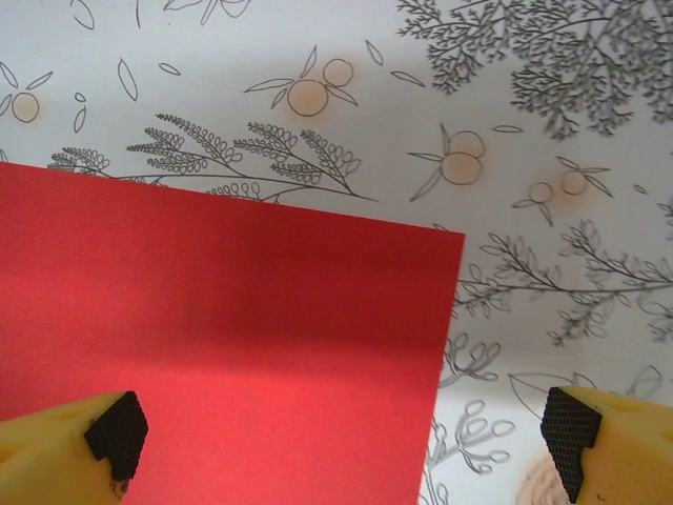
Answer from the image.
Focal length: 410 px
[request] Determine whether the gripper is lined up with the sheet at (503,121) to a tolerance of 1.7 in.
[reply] no
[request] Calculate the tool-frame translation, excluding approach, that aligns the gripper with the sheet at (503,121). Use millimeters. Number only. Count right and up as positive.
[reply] [44, 57]
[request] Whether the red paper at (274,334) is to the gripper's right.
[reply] no
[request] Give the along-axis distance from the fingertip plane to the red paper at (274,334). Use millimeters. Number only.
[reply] 31
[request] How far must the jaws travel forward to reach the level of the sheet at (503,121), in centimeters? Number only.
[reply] 5
